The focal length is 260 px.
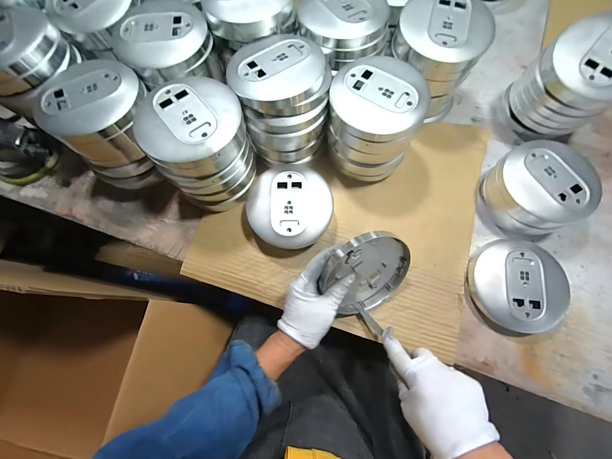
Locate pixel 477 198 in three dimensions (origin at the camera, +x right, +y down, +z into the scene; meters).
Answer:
(0.302, -0.054, 0.459)

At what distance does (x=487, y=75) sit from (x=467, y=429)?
2.030ft

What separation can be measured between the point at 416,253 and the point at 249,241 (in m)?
0.279

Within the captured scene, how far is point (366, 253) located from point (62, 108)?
44.5cm

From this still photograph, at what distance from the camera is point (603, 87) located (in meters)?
0.365

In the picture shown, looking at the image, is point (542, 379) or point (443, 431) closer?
point (443, 431)

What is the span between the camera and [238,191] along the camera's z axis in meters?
0.436

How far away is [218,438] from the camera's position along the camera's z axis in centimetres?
28.4

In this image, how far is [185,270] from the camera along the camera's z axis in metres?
0.431

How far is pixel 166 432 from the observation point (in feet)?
0.896

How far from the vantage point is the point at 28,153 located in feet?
1.398

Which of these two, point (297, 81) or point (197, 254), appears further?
point (197, 254)

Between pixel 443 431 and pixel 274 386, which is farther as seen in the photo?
pixel 274 386

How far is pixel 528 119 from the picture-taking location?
470mm

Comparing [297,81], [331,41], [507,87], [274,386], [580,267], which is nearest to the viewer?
[274,386]

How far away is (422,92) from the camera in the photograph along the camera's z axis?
35.0 cm

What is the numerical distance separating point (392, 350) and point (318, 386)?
171mm

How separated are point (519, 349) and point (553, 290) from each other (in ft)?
0.332

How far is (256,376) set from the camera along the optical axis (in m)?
0.301

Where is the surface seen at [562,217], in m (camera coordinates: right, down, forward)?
(0.369, -0.017, 0.376)

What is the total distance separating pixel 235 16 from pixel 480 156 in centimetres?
46.1

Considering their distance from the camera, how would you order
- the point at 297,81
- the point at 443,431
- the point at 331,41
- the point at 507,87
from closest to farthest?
1. the point at 443,431
2. the point at 297,81
3. the point at 331,41
4. the point at 507,87

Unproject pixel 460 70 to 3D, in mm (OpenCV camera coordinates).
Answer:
(241, -250, 410)
